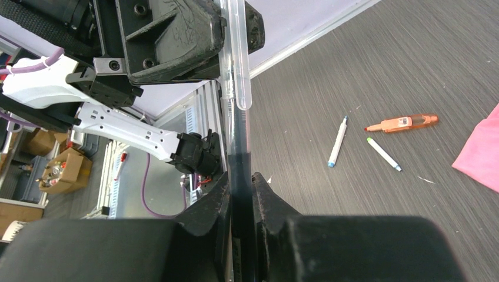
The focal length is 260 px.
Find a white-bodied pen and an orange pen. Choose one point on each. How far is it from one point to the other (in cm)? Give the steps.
White-bodied pen: pixel (335, 152), depth ≈ 51.1 cm
Orange pen: pixel (420, 120), depth ≈ 44.2 cm
Gap across the image ≈ 13.9 cm
Depth gap = 51.1 - 44.2 = 6.9 cm
Total distance = √(gap across the image² + depth gap²) = √(13.9² + 6.9²) = 15.5 cm
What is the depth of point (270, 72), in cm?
70.9
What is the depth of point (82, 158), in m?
2.787
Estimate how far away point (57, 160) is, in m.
2.799
